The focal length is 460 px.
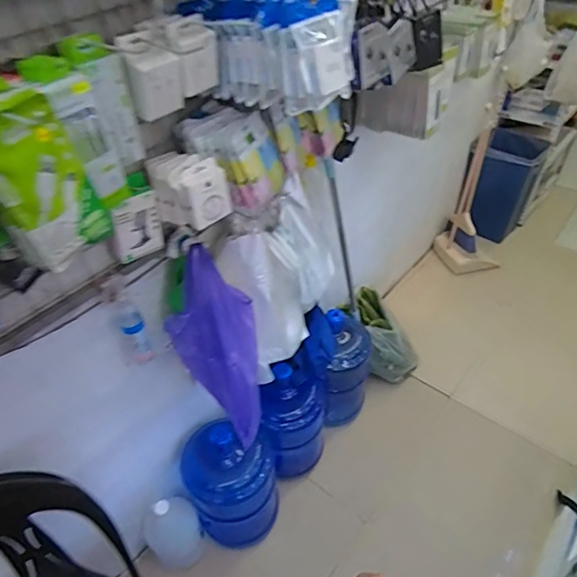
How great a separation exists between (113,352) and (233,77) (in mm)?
615

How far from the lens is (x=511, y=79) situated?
81.79 inches

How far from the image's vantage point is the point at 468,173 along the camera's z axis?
209.1 cm

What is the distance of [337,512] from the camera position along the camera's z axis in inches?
56.91

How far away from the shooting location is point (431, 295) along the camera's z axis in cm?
214.7

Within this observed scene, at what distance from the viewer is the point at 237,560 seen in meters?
1.33

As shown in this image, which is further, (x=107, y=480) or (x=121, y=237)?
(x=107, y=480)

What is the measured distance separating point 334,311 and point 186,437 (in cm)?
57.9

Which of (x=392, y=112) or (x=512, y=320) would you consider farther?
(x=512, y=320)

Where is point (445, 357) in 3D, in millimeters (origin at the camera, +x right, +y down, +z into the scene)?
(645, 282, 1882)

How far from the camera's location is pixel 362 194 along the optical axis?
62.72 inches

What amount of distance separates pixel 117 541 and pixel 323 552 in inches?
25.18

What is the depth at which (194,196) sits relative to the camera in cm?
76.6

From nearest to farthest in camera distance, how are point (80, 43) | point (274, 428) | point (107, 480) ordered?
point (80, 43)
point (107, 480)
point (274, 428)

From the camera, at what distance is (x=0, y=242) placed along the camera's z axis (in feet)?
1.77

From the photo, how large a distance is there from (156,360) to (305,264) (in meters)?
0.41

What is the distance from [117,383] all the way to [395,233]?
1.22 m

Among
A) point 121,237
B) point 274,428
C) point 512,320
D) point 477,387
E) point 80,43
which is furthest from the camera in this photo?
point 512,320

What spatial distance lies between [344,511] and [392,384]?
54.2 centimetres

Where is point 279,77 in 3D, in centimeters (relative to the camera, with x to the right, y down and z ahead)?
(-1.3, -31.5, 69.2)

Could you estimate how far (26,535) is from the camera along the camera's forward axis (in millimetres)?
851

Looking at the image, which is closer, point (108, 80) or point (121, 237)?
point (108, 80)

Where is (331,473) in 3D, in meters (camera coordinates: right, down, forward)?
(0.148, 0.644, 1.575)
